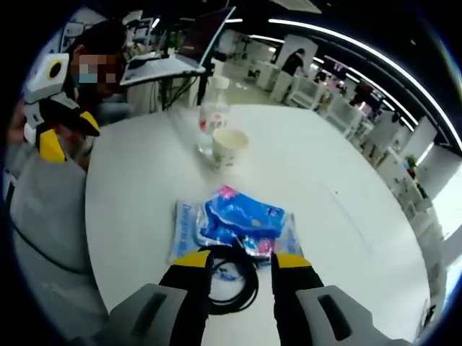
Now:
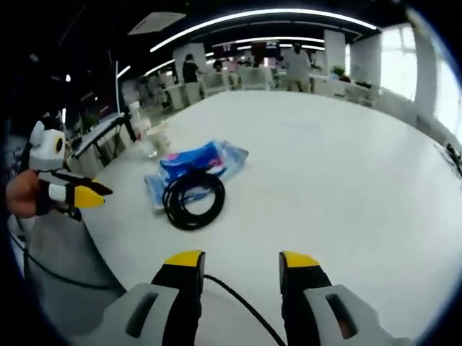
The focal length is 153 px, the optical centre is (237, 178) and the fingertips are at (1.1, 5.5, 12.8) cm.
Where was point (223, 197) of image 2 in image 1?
[250, 295]
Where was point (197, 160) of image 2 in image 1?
[247, 232]
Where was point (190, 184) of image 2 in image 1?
[225, 257]
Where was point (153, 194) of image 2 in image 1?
[177, 237]
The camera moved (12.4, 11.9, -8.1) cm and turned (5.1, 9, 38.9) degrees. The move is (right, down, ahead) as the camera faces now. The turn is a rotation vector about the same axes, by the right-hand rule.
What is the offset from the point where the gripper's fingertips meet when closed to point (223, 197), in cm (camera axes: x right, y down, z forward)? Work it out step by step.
Same point in image 1: (250, 295)
Lens distortion: too large to triangulate
Depth by eye ≈ 24.4 cm
Right of the camera = (x − centre x) × depth / focal length = (223 − 237) × 24.4 / 153 = -2.2 cm
Down from the camera = (y − centre y) × depth / focal length = (197 − 178) × 24.4 / 153 = 3.0 cm
Offset = (right, down, depth) − fingertips = (-2.2, 3.0, 24.4) − (1.1, 5.5, 12.8) = (-3.3, -2.5, 11.6) cm
If I closed now, would that point be between the fingertips? no
